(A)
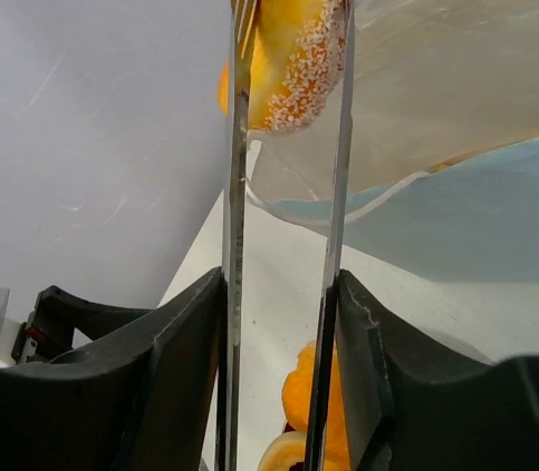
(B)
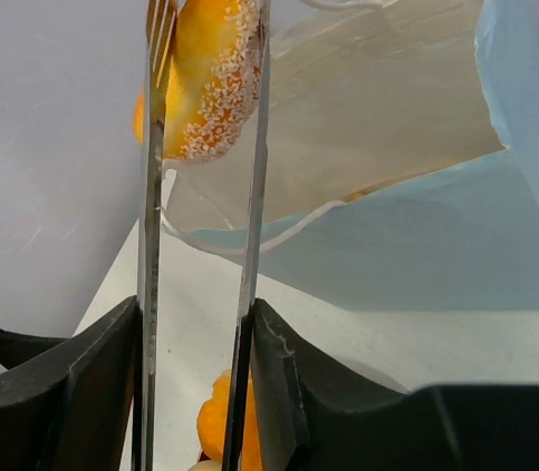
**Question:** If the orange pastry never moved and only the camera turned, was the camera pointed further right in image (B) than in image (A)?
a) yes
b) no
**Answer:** a

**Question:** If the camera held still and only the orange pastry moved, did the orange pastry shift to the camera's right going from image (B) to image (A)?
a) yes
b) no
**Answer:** a

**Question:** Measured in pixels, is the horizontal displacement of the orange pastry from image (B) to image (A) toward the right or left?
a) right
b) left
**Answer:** a

